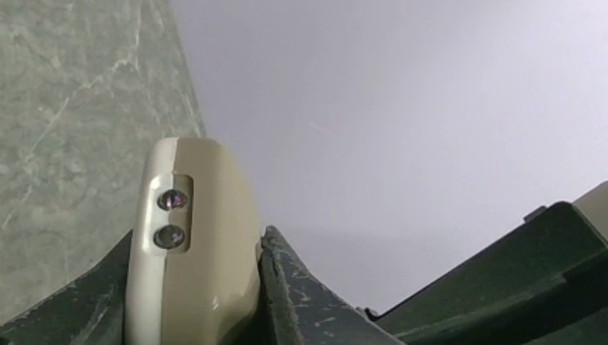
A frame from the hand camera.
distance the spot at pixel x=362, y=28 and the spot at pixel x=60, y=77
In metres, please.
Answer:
My estimate is 0.449 metres.
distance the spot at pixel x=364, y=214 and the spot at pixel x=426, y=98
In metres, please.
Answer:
My estimate is 0.166 metres.
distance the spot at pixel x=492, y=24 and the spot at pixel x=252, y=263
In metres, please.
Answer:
My estimate is 0.739 metres.
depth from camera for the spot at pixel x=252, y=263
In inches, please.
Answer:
I'd estimate 4.2 inches.
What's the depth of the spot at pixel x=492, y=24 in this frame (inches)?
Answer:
Around 30.6 inches.
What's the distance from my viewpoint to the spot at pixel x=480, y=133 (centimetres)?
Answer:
77.8 centimetres from the camera.
